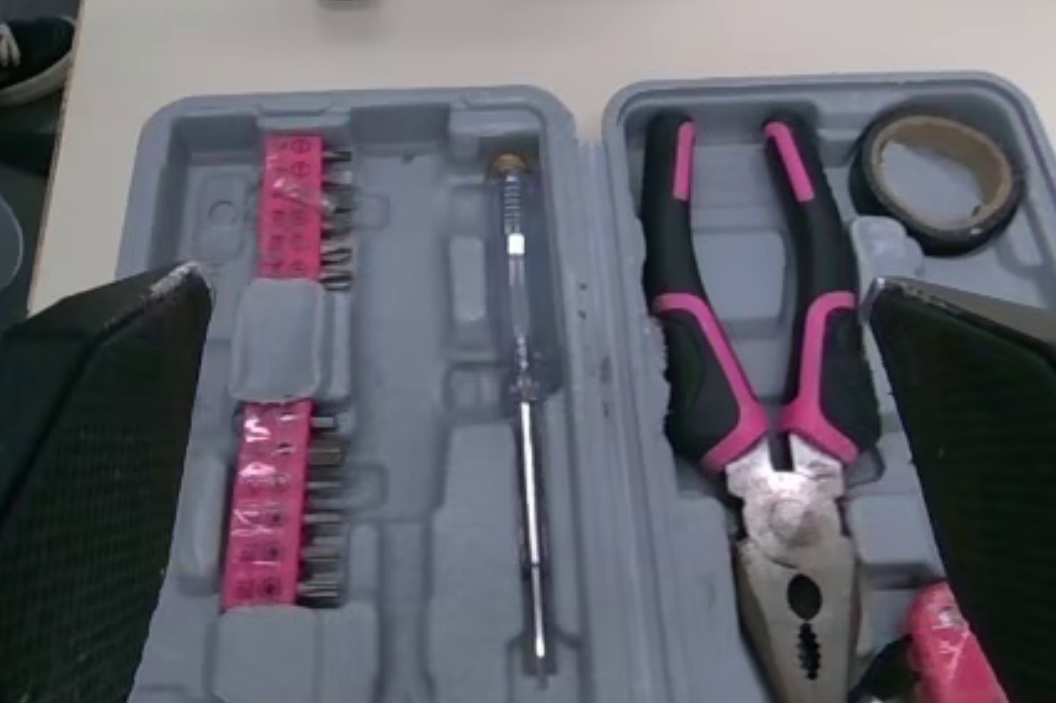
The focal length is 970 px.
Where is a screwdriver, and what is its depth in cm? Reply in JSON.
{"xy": [510, 175], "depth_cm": 26.0}
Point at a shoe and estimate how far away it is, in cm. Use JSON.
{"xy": [26, 53], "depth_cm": 106.7}
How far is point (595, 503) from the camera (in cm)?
21.3
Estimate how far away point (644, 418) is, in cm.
22.2
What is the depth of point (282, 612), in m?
0.204
